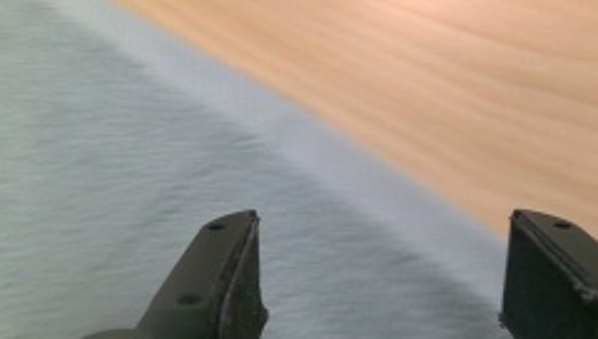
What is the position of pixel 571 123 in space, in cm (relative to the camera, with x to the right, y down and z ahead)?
(7.9, -1.3, 15.3)

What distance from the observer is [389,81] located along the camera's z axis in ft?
0.582

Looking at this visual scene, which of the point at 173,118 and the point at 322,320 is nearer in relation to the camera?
the point at 322,320

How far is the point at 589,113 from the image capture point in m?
0.154

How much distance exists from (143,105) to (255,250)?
115 mm

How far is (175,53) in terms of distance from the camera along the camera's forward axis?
0.208 meters

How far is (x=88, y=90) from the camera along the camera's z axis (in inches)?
8.11

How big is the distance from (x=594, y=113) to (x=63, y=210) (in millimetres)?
164

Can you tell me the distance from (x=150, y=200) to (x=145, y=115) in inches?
1.42

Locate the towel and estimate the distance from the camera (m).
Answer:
[58,170], 0.187 m

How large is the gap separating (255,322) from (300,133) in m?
0.088

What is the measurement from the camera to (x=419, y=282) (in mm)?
136

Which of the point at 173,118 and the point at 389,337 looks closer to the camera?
the point at 389,337

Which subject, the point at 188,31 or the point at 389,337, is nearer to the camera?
the point at 389,337

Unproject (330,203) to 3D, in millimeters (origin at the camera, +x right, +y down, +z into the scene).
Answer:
(9, 10, 155)

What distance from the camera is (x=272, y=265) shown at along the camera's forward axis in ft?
0.485

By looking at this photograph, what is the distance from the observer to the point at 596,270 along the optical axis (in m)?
0.073

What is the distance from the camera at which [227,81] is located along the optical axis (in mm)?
193
